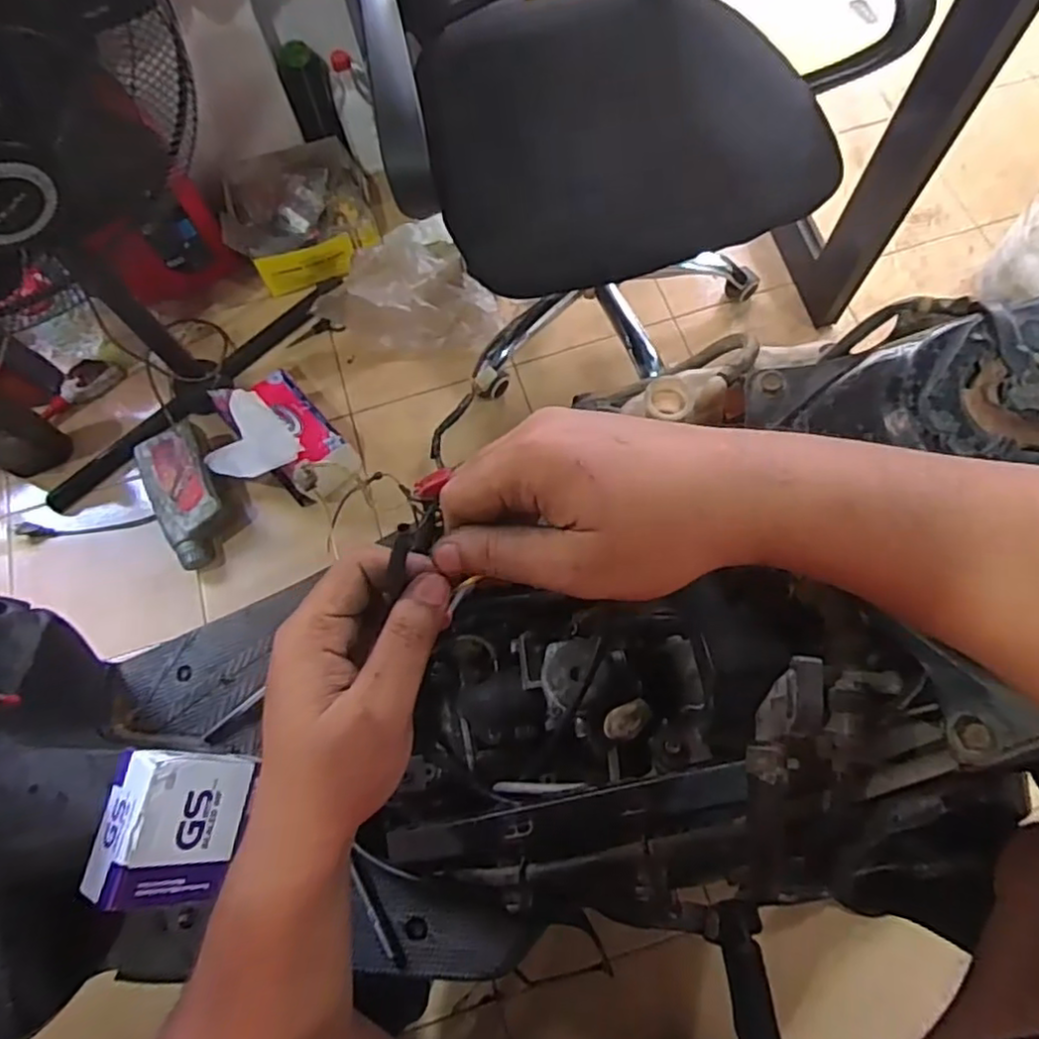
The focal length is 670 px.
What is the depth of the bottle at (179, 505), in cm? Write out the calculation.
Endpoints: (161, 433), (207, 567)
Physical size ≈ 22.6 cm
Size in pixels = √((207 - 161)² + (567 - 433)²) = 142 px
Distance = focal length · physical size / size in pixels = 670 · 22.6 / 142 = 106.6 cm
